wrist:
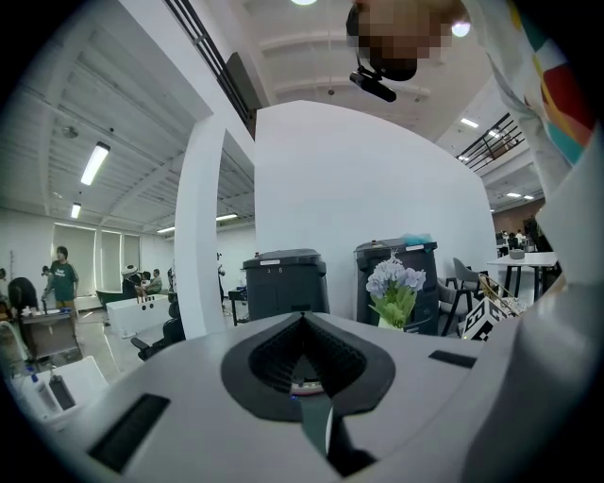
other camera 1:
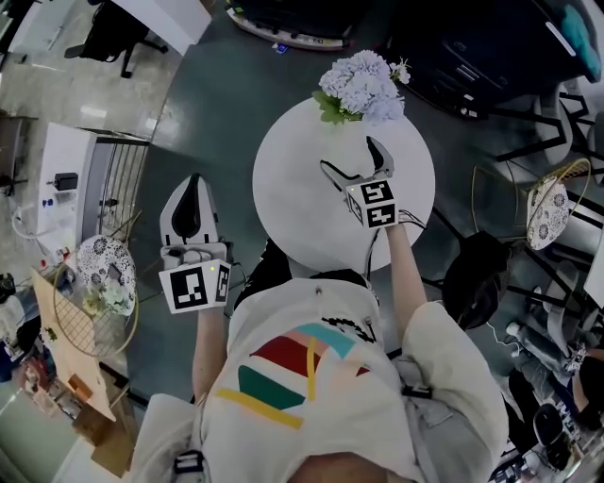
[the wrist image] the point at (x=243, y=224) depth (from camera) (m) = 4.4
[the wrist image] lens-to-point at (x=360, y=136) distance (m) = 1.7
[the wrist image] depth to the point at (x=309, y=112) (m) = 1.8
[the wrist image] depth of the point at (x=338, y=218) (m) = 1.7
